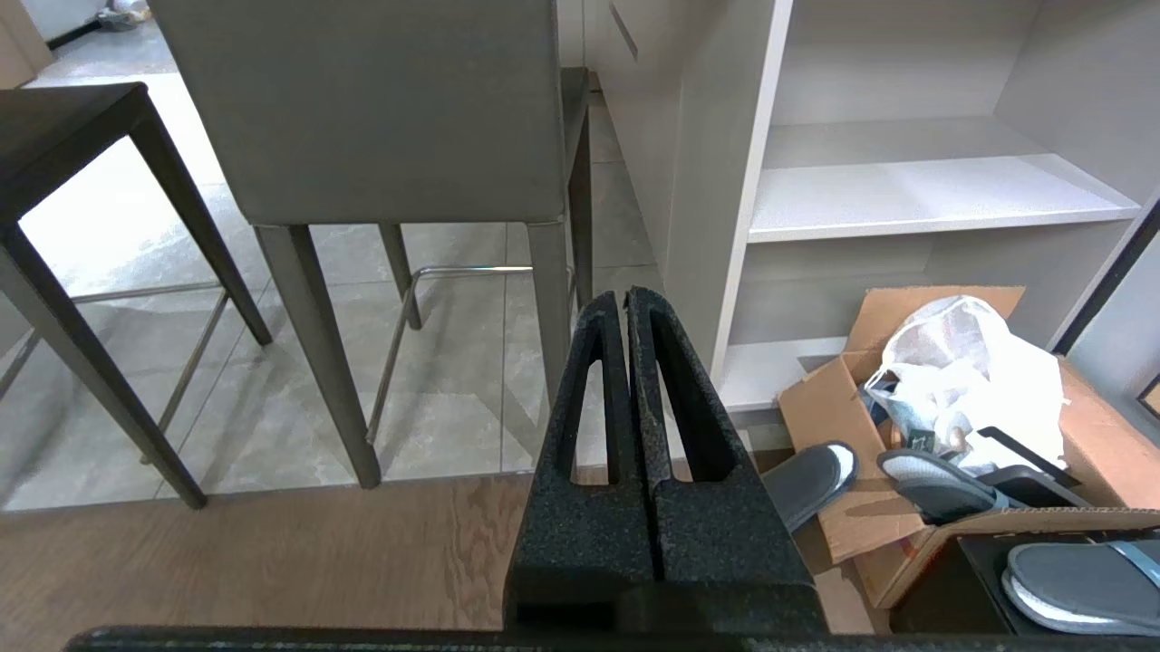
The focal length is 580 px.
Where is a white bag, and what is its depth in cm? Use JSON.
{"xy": [981, 381], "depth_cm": 74.5}
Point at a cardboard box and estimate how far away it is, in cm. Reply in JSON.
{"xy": [880, 535], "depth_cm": 68.4}
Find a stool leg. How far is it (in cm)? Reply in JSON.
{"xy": [287, 245], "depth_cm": 66.5}
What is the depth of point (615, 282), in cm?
136.7
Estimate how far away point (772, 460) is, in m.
0.983
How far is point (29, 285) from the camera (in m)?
0.664
